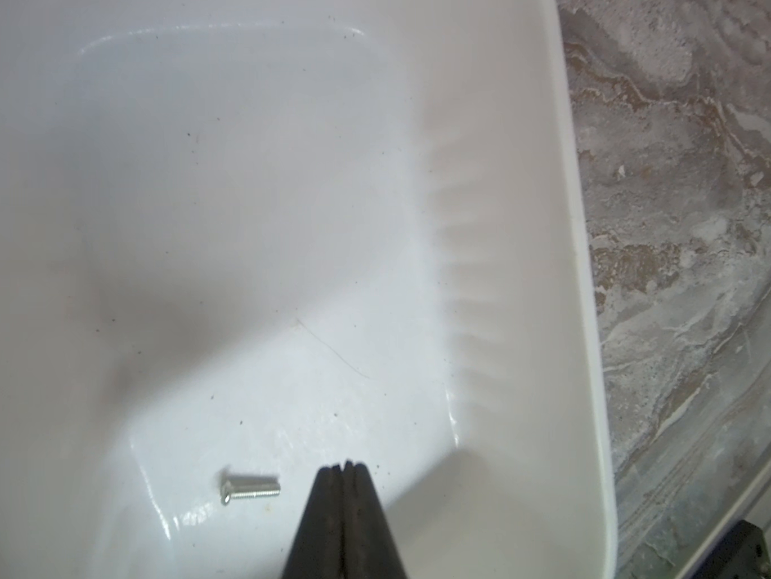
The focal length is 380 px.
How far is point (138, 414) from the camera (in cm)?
13.1
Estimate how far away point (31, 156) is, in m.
0.113
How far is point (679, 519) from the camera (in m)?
0.257
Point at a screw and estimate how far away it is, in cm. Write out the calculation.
Pixel: (241, 486)
Edge pixels: (220, 492), (277, 482)
Apparent size = sqrt((277 - 220)^2 + (492 - 482)^2) = 58 px
Real size ≈ 2.1 cm
Depth = focal length * real size / apparent size = 380 * 2.1 / 58 = 13.8 cm
